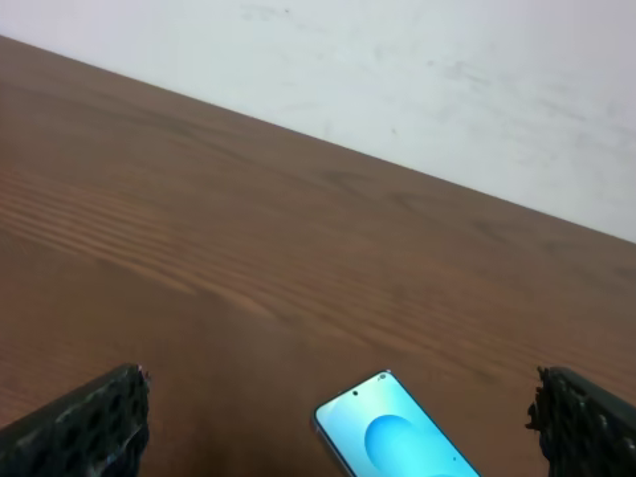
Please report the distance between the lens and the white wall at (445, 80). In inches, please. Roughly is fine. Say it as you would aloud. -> twenty-one inches
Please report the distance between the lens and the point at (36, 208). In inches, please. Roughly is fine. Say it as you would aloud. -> fourteen inches
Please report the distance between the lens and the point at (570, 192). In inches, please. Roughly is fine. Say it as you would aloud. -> twenty-three inches
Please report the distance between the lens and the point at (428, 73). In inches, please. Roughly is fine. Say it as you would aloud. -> twenty-one inches
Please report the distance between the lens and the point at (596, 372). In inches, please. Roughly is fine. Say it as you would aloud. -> fourteen inches
